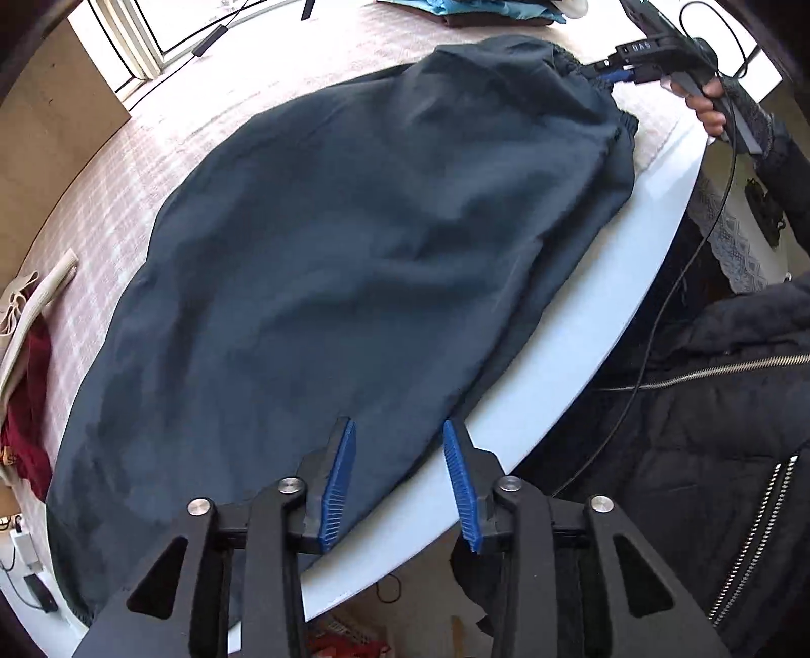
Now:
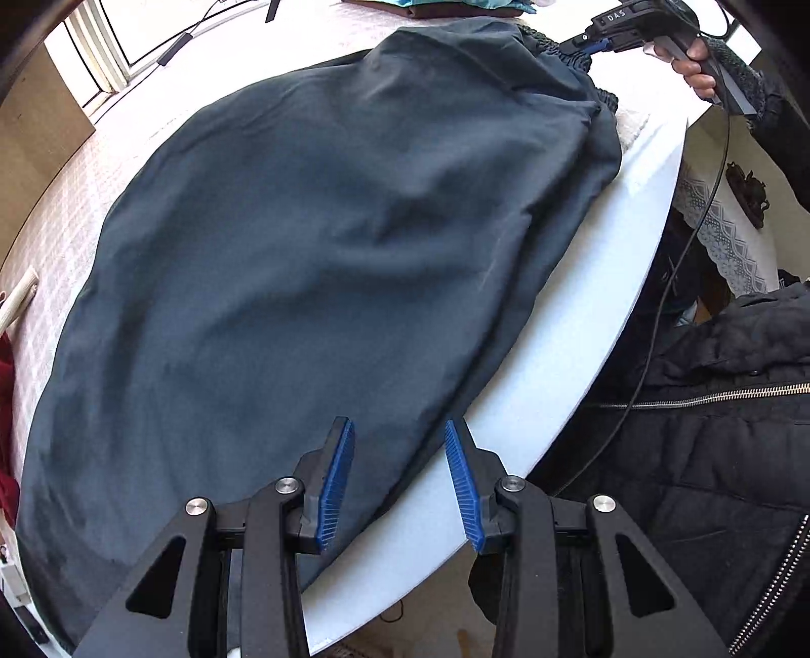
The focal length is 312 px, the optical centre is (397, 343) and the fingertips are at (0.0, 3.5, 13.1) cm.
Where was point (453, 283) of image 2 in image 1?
[474, 298]
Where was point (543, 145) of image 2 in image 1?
[562, 174]
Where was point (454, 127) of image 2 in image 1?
[485, 153]
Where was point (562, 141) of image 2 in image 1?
[579, 171]
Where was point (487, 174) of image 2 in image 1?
[511, 201]
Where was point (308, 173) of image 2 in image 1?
[355, 191]
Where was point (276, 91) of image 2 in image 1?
[326, 106]
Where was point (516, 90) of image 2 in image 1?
[542, 116]
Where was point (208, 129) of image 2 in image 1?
[262, 140]
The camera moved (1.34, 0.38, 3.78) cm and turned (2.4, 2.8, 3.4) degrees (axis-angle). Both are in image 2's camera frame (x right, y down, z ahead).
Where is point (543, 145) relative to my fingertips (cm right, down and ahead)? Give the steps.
Match in image 1: (562, 174)
Lens distortion: too large to triangulate
Estimated depth ~ 14.2 cm
Right of the camera ~ 8.7 cm
Down from the camera ~ -11.7 cm
From the fingertips = (right, down, depth) - fingertips = (8.7, -11.7, 14.2) - (0.0, 3.5, 13.1) = (8.7, -15.2, 1.1) cm
Is that point where the fingertips would close? no
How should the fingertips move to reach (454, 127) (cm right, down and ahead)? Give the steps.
Match in image 1: (485, 153)
Lens distortion: too large to triangulate
Estimated depth ~ 14.9 cm
Right of the camera ~ 3.4 cm
Down from the camera ~ -12.7 cm
From the fingertips = (right, down, depth) - fingertips = (3.4, -12.7, 14.9) - (0.0, 3.5, 13.1) = (3.4, -16.2, 1.8) cm
Is that point where the fingertips would close? no
